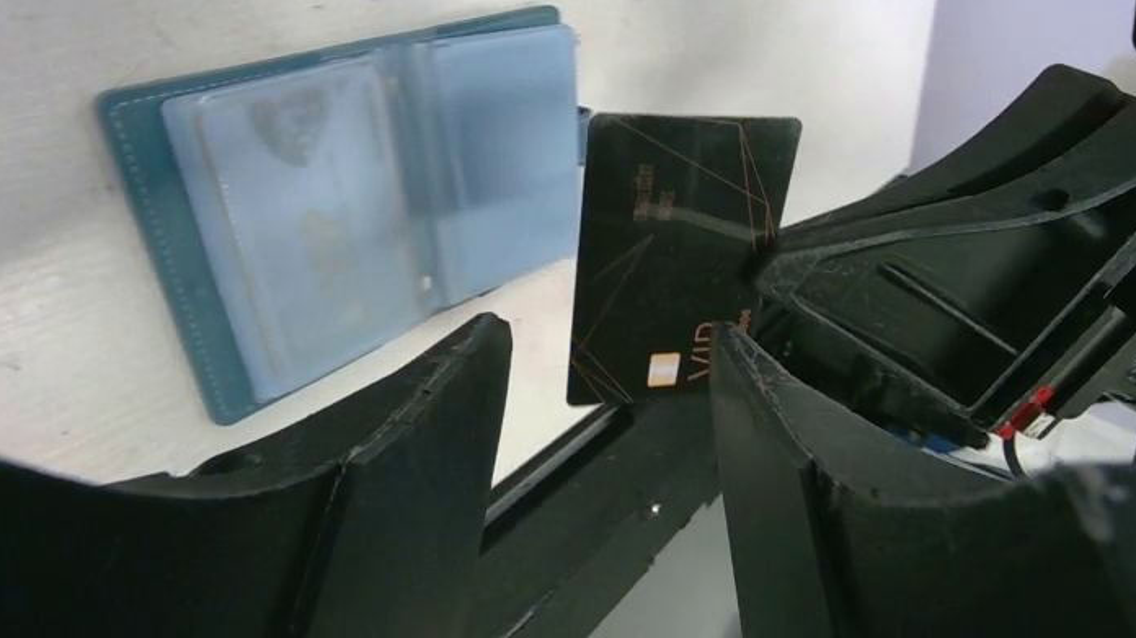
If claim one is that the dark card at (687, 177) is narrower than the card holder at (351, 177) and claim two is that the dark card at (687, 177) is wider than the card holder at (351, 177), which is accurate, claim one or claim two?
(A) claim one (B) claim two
A
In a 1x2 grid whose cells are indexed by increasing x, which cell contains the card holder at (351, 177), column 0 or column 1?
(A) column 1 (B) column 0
B
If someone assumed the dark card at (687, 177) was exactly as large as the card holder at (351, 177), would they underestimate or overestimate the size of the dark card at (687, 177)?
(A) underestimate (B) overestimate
B
